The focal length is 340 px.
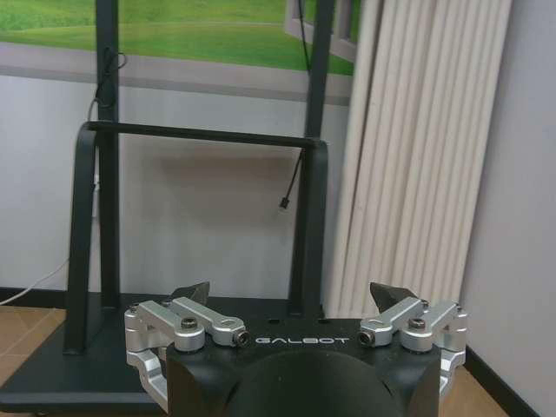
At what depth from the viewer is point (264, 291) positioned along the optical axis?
43.34 inches

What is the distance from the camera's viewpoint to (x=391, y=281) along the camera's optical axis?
3.137 ft

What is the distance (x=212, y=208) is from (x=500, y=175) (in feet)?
2.601

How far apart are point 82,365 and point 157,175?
1.722ft

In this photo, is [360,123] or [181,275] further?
[181,275]

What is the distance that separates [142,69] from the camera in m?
0.941

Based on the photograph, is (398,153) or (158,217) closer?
(398,153)

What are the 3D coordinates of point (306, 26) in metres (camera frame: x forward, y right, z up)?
(0.939, 0.090, 0.513)

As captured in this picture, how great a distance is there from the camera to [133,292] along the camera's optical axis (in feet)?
3.531

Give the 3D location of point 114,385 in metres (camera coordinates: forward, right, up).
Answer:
(0.667, -0.315, -0.345)

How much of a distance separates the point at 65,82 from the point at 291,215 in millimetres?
740

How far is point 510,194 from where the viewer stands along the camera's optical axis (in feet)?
2.744

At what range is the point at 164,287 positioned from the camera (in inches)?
42.48

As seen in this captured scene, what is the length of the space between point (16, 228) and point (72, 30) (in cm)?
59.8

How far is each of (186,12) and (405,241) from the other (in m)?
0.860

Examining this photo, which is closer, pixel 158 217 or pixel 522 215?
pixel 522 215

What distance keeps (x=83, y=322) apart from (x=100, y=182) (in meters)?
0.342

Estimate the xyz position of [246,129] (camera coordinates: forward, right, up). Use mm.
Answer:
(992, -80, 237)

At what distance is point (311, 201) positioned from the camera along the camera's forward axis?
2.561ft

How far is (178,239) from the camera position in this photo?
1.050 m

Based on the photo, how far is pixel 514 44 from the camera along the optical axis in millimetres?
840
